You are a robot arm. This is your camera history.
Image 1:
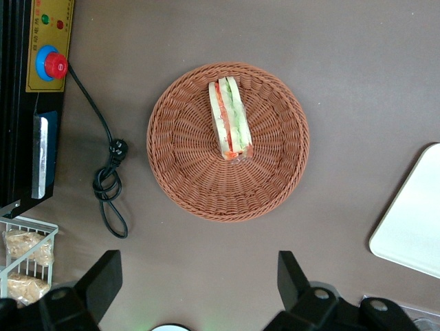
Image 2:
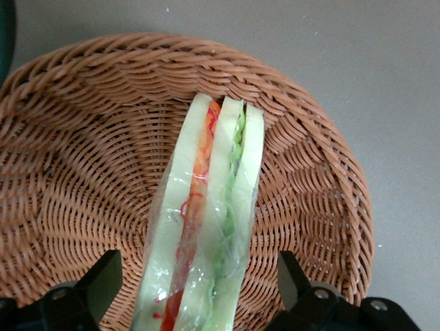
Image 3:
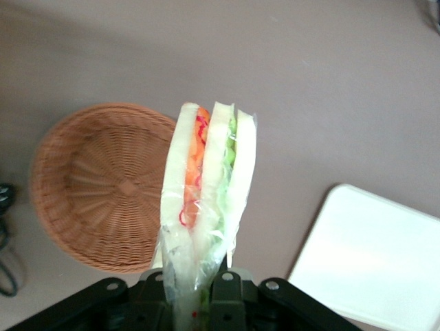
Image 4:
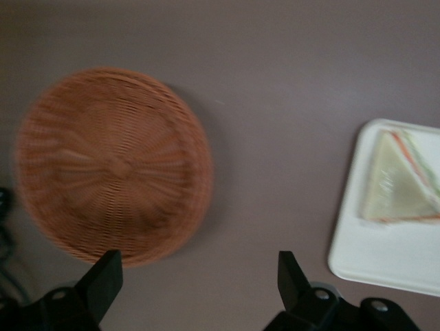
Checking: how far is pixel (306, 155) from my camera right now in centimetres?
about 42.7 centimeters
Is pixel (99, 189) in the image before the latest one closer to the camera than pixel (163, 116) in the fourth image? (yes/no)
no
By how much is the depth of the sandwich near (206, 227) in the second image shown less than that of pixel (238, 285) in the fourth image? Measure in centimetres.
33.0 centimeters
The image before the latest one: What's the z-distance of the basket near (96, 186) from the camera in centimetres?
about 47.8 centimeters
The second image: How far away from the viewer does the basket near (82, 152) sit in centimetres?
about 20.4 centimeters
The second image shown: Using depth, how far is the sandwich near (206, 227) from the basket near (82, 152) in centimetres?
about 13.0 centimeters
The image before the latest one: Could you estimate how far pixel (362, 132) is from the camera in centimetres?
about 50.7 centimeters
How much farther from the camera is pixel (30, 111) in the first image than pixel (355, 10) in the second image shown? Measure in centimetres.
23.5 centimeters
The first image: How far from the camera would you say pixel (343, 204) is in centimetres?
about 55.8 centimeters
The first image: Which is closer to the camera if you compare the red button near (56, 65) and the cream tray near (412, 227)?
the red button
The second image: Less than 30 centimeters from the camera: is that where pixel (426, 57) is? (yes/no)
yes
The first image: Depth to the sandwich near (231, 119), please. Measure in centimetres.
about 42.5 centimeters
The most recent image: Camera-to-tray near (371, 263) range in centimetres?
about 44.2 centimeters
